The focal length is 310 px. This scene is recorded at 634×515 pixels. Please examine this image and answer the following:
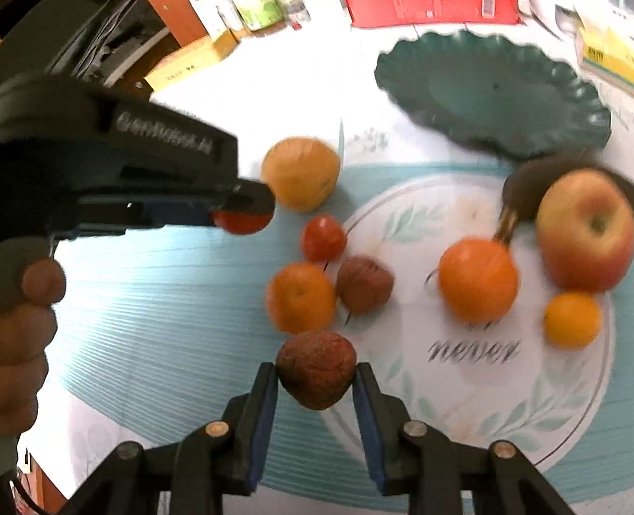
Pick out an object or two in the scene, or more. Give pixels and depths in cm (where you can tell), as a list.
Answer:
- dark banana (526, 189): 15.6 cm
- small tomato (323, 237): 18.3 cm
- brown rough-skinned fruit (316, 374): 10.5 cm
- red-yellow apple (585, 230)

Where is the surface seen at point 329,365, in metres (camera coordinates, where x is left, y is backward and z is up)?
(-0.005, -0.106, -0.040)

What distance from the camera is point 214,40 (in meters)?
0.44

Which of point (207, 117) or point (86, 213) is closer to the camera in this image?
point (86, 213)

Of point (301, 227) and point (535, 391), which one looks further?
point (301, 227)

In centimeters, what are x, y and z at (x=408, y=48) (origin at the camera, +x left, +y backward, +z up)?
(-10.2, -27.4, 24.1)

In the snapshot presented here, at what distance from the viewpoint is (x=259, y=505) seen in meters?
0.14

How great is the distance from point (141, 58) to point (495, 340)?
1.85 meters

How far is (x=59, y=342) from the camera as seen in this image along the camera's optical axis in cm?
26.4

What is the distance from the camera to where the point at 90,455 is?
0.18 metres

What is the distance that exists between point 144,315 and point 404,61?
0.36 metres

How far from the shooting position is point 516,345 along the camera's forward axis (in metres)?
0.14

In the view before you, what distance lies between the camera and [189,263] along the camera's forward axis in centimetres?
23.9

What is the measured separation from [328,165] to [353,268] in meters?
0.07

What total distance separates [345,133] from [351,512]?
0.930 feet

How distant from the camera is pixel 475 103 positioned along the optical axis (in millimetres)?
227

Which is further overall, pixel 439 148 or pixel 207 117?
pixel 207 117

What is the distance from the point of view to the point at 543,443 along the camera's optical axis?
10.7 centimetres
